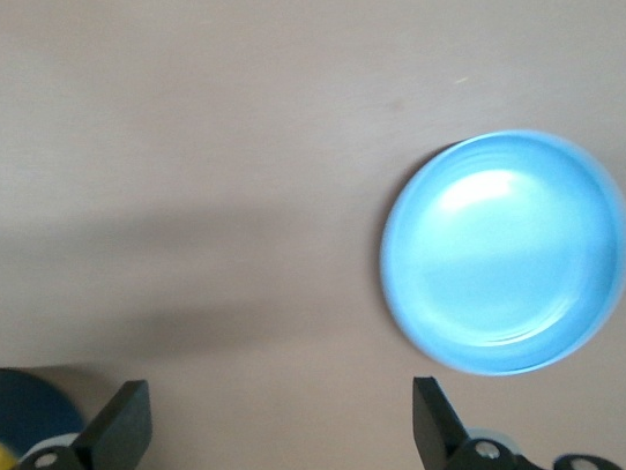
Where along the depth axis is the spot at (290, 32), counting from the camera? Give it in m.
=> About 0.347 meters from the camera.
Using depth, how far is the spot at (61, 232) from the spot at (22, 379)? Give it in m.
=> They're about 0.123 meters apart.
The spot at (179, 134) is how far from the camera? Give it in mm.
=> About 352 millimeters.
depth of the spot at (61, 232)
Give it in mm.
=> That's 356 millimeters.
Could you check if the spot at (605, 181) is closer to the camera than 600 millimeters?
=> yes
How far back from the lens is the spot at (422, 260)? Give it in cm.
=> About 36.7 centimeters from the camera.
